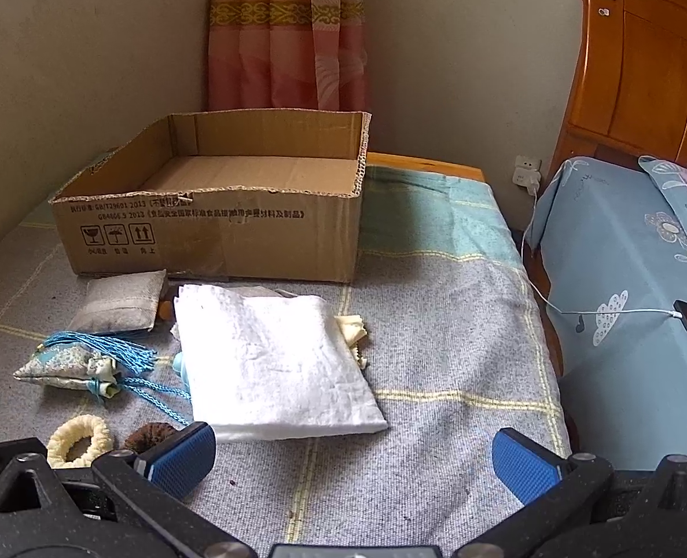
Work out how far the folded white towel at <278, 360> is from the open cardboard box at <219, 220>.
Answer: It comes to 127 mm.
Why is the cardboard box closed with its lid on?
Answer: It isn't closed; the cardboard box is open at the top.
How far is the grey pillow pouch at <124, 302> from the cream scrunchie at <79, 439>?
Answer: Looks like 108 mm.
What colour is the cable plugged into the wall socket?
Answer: The cable is white.
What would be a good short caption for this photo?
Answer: Gripper facing a cluttered bedside table
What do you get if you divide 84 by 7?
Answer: 12
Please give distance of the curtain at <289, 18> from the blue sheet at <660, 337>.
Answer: Looks like 925 mm.
